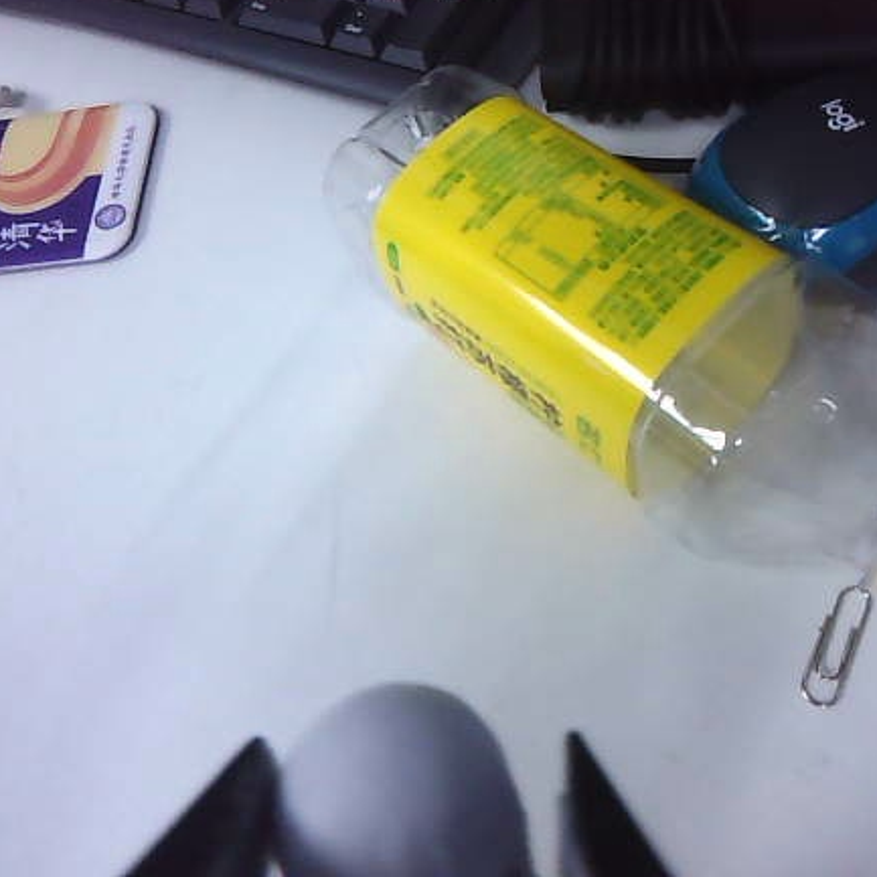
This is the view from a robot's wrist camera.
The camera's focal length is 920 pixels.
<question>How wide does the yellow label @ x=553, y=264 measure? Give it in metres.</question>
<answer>Around 0.057 metres across.</answer>
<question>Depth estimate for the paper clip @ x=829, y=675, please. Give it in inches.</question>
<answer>Around 7.9 inches.</answer>
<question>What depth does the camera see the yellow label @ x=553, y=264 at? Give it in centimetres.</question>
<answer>Somewhere near 19.7 centimetres.</answer>
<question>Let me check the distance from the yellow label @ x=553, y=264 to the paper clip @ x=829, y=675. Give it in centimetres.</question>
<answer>Approximately 10.7 centimetres.</answer>
